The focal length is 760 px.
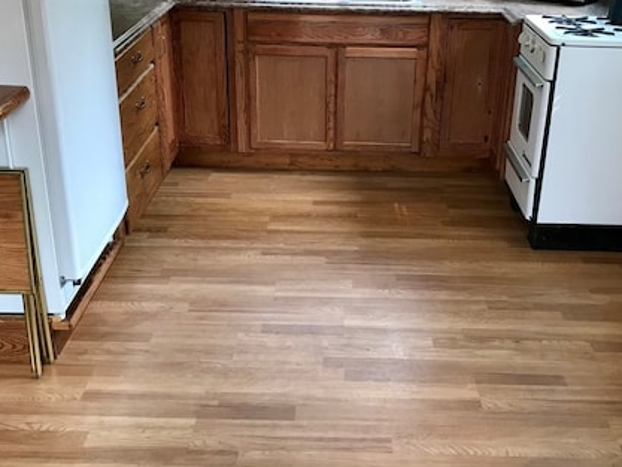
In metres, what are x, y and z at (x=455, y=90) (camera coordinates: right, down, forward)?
(0.72, -0.72, 3.76)

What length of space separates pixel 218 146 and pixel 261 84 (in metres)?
0.41

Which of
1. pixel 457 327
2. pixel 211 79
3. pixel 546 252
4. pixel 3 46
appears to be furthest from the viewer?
pixel 211 79

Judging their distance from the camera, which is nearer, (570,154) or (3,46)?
(3,46)

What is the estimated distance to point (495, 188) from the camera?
3835mm

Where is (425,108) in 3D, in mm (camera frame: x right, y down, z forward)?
(581, -634, 3814)

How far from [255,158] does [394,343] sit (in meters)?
1.71

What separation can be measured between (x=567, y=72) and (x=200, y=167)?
1974 mm

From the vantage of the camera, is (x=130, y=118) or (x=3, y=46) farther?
(x=130, y=118)

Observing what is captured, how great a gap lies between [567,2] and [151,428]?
9.16ft

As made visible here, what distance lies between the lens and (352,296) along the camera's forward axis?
9.47 ft

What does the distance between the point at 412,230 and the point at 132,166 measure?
1246 mm

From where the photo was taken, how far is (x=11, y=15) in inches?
82.8

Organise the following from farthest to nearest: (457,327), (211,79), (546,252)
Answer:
(211,79) → (546,252) → (457,327)

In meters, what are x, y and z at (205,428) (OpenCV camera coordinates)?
(-0.30, 0.56, 2.22)

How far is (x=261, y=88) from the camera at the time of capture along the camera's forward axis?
382cm

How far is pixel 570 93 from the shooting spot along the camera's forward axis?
291cm

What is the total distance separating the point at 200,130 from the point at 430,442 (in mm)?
2257

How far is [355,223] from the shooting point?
3466mm

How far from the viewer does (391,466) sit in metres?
2.08

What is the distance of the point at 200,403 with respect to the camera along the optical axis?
2321 millimetres

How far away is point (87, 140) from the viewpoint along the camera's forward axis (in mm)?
2537

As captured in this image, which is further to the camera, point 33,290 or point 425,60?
point 425,60
